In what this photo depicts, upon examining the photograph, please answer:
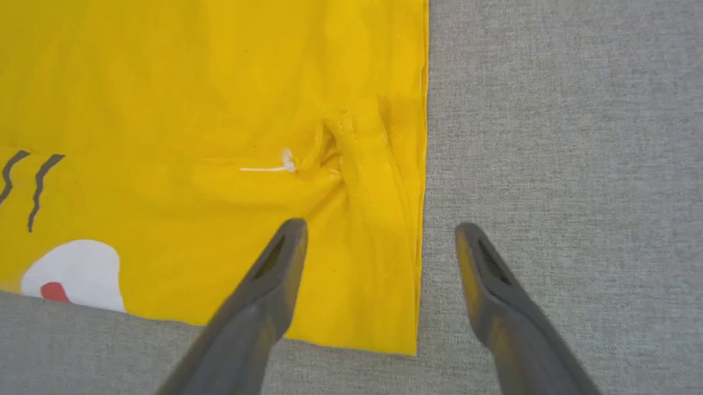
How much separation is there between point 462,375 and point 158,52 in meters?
0.233

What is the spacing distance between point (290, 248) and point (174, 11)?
0.202 m

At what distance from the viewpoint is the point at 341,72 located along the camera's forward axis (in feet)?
0.594

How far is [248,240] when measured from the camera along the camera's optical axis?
0.578 feet

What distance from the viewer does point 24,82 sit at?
0.828 feet

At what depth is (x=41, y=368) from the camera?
21.0 centimetres

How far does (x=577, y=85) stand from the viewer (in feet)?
0.508

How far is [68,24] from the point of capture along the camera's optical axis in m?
0.253

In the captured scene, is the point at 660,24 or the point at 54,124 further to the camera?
the point at 54,124

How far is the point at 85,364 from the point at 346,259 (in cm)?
15.8

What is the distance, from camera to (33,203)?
0.729 ft

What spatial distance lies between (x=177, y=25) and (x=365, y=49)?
0.120 meters

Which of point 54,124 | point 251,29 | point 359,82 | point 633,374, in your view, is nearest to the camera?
point 633,374

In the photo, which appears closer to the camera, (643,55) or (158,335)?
(643,55)

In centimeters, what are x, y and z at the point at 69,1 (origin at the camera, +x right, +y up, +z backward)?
(-19.6, 13.6, -26.0)

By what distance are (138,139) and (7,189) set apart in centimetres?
9.9

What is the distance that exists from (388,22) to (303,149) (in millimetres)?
74

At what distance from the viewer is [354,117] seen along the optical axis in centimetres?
16.3

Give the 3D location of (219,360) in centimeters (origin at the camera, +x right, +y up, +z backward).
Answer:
(-2.2, -2.8, -6.5)

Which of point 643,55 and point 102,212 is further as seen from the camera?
point 102,212

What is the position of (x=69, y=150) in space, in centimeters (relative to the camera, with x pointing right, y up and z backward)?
(-16.6, 2.8, -22.5)

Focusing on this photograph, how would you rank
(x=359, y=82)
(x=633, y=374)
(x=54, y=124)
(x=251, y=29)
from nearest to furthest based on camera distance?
(x=633, y=374) → (x=359, y=82) → (x=251, y=29) → (x=54, y=124)

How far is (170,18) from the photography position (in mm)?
224
